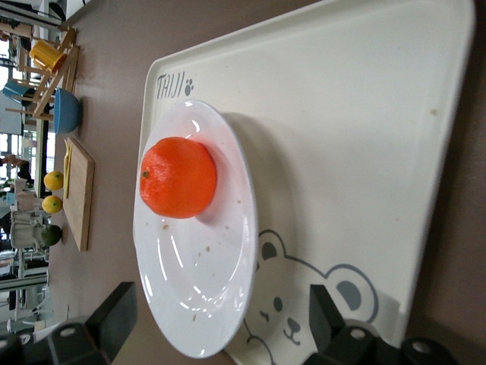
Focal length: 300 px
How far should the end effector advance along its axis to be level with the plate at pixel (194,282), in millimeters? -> It's 136 millimeters.
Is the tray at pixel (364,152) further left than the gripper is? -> no
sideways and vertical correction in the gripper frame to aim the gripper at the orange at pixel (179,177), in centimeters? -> Move the gripper 4.2 centimeters left and 5.5 centimeters up.
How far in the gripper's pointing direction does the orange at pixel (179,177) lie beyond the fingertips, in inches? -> Estimated 3.4 inches.
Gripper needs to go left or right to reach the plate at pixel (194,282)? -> left
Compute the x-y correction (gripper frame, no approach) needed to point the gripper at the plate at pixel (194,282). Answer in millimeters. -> Aligning the claw with the plate at pixel (194,282) in the end effector's frame takes 41 millimeters left and 59 millimeters down.
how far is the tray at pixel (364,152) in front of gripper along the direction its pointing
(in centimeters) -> Still 1.2 centimeters.
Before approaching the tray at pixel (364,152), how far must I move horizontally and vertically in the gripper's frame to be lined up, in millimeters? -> The sideways and vertical offset from the gripper's axis to the tray at pixel (364,152) is 79 millimeters right and 77 millimeters up.
